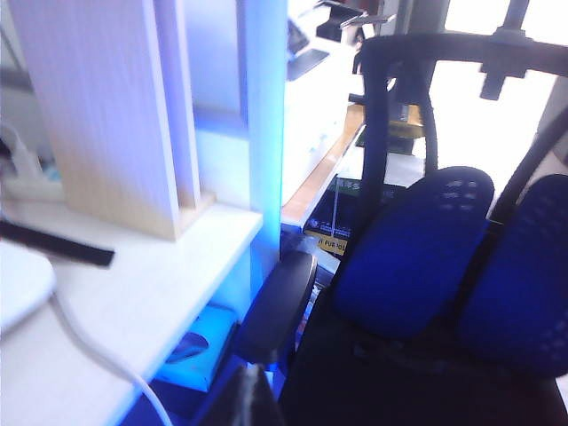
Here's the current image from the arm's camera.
(1) Is the separation between the armrest @ <280, 306> and the camera under 100 cm? Answer yes or no.
Solution: Yes.
(2) From the camera, how far is pixel <256, 82>?
Solution: Close to 55.5 cm.
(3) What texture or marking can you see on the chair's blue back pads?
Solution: They have rows of small dark slots or holes, most visible near their edges.
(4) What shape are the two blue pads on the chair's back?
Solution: Rounded, elongated ovals
(5) So how far away from us is pixel <219, 187> in this picture?
Solution: Maybe 67.2 cm.
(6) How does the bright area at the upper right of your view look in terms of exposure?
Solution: It is overexposed and washed out to white.
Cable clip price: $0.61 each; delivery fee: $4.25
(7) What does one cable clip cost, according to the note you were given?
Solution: $0.61
